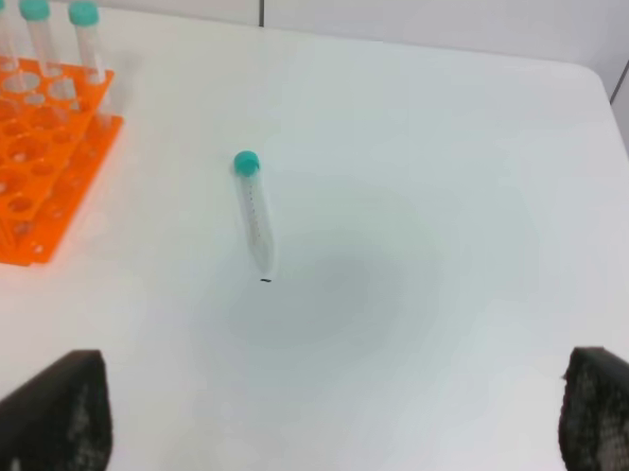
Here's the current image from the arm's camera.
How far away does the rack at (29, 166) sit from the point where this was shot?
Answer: 479 mm
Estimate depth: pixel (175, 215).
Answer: 524 mm
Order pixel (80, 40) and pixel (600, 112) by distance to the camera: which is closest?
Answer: pixel (80, 40)
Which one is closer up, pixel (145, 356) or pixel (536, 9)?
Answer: pixel (145, 356)
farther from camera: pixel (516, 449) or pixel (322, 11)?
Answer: pixel (322, 11)
